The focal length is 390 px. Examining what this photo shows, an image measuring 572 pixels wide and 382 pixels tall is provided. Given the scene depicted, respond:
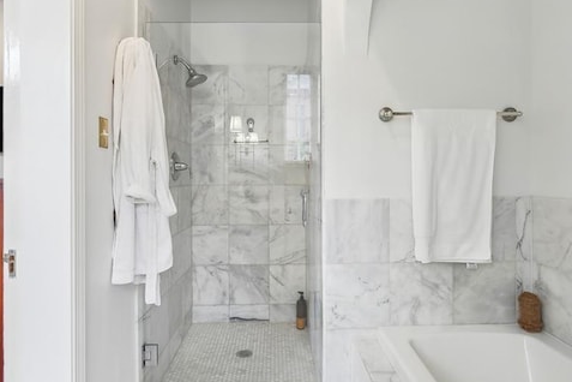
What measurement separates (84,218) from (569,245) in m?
1.99

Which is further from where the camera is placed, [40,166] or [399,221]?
[399,221]

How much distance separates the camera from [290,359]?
2.42m

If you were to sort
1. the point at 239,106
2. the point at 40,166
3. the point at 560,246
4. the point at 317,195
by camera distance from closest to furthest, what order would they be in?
the point at 40,166 < the point at 560,246 < the point at 317,195 < the point at 239,106

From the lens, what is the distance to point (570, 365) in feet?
5.15

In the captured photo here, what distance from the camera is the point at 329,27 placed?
6.21 feet

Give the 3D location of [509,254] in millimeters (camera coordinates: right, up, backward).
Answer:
(1139, -319, -1980)

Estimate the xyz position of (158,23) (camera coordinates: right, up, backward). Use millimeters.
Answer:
(-700, 928, -2158)

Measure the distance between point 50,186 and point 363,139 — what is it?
1319mm

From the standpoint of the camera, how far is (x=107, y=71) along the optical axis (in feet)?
5.45

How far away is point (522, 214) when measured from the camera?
195 cm

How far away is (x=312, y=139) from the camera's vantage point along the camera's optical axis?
89.8 inches

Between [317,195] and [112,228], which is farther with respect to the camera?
[317,195]

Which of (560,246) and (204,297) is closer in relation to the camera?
(560,246)

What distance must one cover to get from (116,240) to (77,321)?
389 millimetres

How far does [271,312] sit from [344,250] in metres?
1.26

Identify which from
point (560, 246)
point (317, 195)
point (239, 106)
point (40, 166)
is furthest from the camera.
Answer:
point (239, 106)

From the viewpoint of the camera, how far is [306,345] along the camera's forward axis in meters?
2.60

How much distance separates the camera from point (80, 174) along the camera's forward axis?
4.67ft

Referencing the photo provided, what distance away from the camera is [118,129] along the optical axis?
5.69 feet

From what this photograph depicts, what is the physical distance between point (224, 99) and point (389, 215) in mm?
1406

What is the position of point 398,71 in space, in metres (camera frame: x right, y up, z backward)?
(0.56, 0.59, -1.90)

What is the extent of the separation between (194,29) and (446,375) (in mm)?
2415
